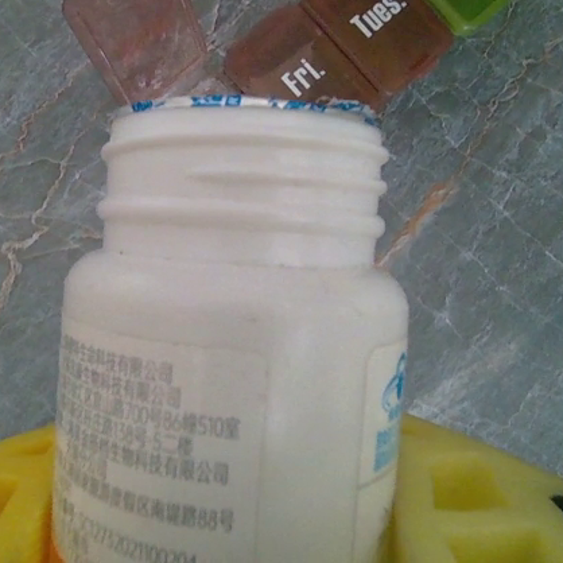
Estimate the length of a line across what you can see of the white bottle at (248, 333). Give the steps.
Actual span ≈ 4.2 cm
Edges: (64, 325), (406, 341)
Apparent span = √((406 - 64)² + (341 - 325)²) = 342 px
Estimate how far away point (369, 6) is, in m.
0.144
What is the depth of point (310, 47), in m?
0.142
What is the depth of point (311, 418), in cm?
5.7
